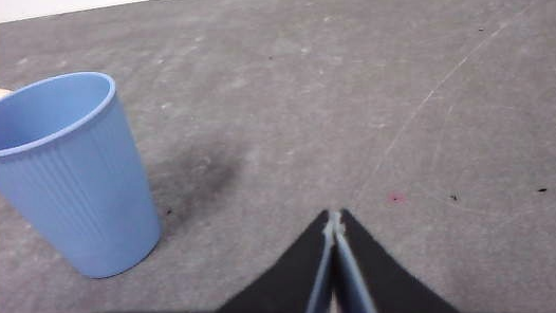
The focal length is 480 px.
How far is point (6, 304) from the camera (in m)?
0.286
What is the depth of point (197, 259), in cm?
28.9
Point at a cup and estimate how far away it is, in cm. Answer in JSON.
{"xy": [69, 172], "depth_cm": 23.1}
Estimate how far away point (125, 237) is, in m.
0.272
